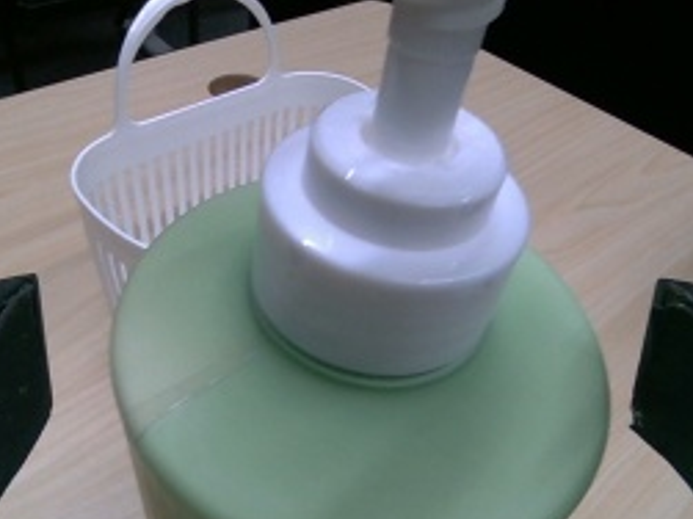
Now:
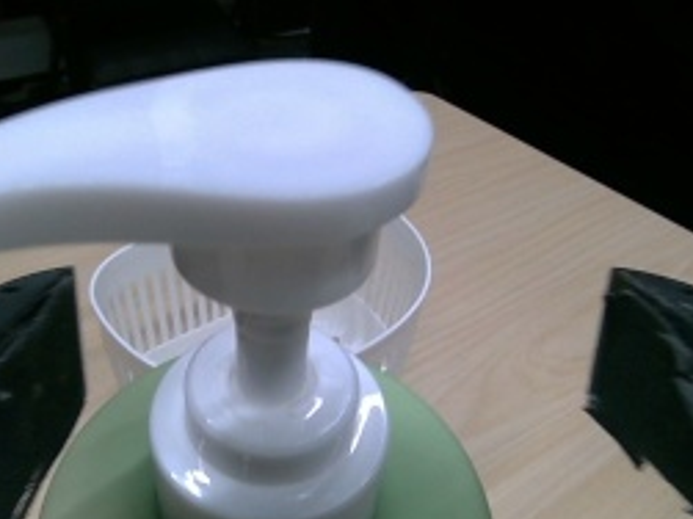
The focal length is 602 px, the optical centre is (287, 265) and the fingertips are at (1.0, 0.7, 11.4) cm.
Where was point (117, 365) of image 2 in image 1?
[105, 261]
